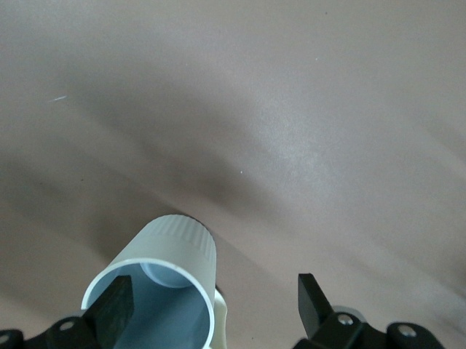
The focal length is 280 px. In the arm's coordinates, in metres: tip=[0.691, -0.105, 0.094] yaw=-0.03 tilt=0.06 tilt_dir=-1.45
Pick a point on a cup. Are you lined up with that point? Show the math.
Cup: pixel (175, 255)
Spot straight below the gripper: (221, 222)
Gap right in the picture ≈ -0.027 m
Gap up in the picture ≈ 0.004 m
Picture right, in the arm's axes = (cos(yaw), sin(yaw)) = (cos(-0.03), sin(-0.03)) = (1.000, -0.030)
Picture up, in the arm's axes = (-sin(yaw), cos(yaw)) = (0.030, 1.000)
Move = gap right × picture right + gap up × picture up = -0.027 × (1.000, -0.030) + 0.004 × (0.030, 1.000) = (-0.027, 0.005) m
Goal = tip + move = (0.691, -0.105) + (-0.027, 0.005) = (0.664, -0.100) m
Length of the move = √((-0.027)² + 0.005²) = 0.027 m
Lined up (within 0.02 m)? 0.027 ≥ 0.02, so no
